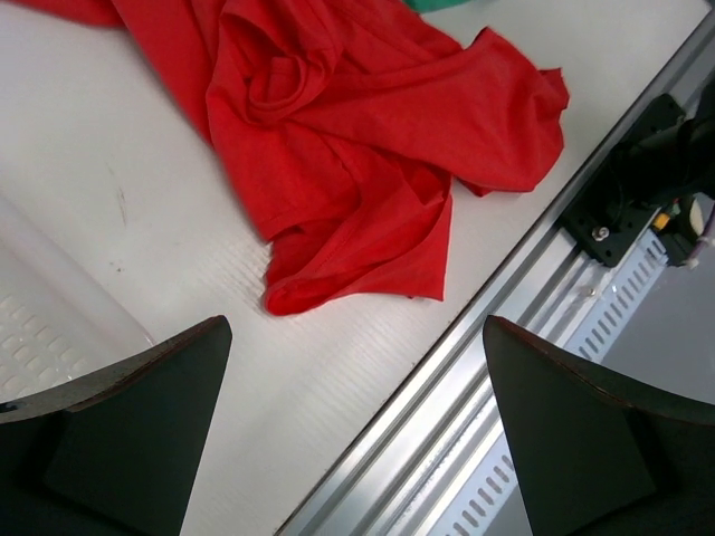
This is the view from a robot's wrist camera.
how far sideways is the red cloth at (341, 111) from the tool tip
Answer:
In the left-right direction, the red cloth is displaced from the claw by 0.012 m left.
Tell me which way, left or right, the TCP should go for the white perforated plastic basket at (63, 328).
Answer:
The lateral correction needed for the white perforated plastic basket is to the left.
How much reach is still needed along the approach axis to get level with the white perforated plastic basket?
Answer:
The along-axis distance from the fingertips to the white perforated plastic basket works out to 0.064 m.
